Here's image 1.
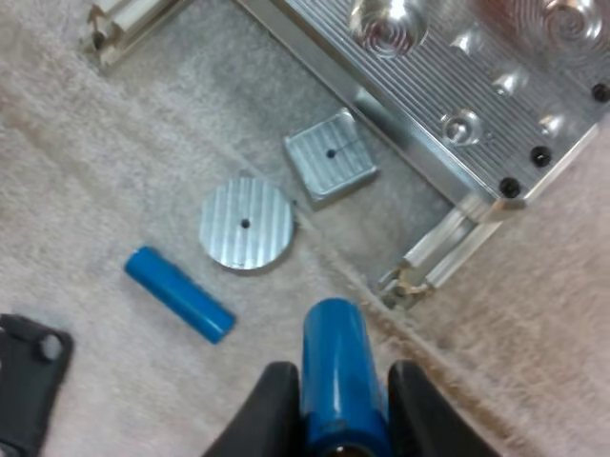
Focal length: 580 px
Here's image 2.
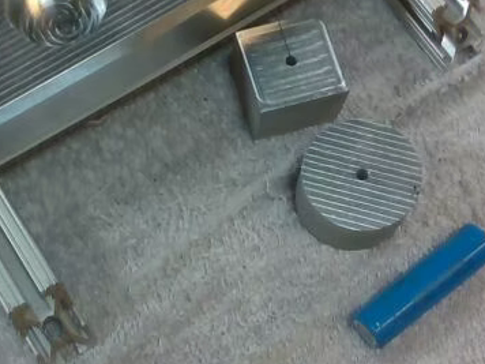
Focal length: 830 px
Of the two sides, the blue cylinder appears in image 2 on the right.
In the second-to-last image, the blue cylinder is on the left.
